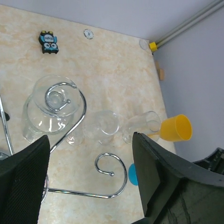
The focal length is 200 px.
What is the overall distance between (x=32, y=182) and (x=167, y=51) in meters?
0.969

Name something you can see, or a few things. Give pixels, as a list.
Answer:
- wine glass [52, 112]

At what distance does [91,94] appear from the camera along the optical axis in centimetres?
67.6

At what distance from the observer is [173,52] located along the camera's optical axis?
940mm

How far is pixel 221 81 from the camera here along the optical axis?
78.8cm

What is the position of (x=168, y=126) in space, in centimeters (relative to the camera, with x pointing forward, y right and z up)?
(65.8, 17.6, -4.7)

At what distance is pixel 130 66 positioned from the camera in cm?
83.1

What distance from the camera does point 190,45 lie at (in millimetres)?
875

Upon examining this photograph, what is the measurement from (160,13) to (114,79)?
305 mm

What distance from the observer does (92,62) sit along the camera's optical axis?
71.5 cm

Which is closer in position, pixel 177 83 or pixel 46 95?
pixel 46 95

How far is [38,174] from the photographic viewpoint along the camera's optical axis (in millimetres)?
109

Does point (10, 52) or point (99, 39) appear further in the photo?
point (99, 39)

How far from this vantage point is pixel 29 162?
0.311 ft

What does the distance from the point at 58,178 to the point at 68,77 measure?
0.310 metres

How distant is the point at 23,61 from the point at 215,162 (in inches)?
21.54

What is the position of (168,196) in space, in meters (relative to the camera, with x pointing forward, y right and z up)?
(0.084, 0.023, -0.034)

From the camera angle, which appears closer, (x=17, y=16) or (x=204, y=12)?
(x=17, y=16)
